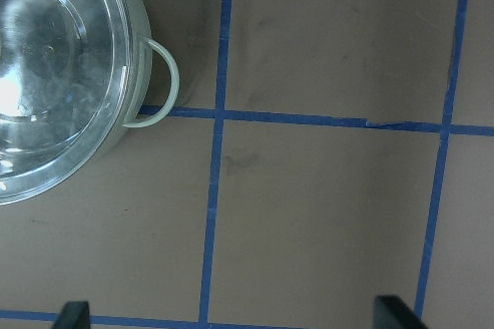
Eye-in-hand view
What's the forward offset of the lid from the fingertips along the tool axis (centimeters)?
23.1 cm
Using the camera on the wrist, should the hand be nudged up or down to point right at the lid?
up
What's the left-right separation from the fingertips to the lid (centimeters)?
left: 17.1 cm
